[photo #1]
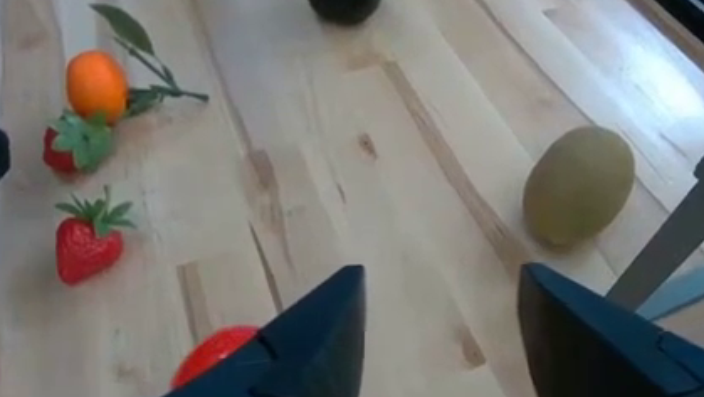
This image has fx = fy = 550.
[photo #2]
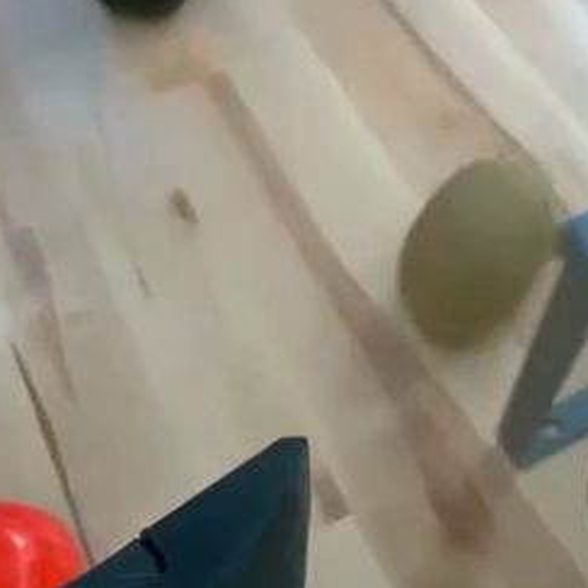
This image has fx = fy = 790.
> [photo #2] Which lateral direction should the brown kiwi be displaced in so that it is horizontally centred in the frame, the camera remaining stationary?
left
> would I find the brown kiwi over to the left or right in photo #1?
right
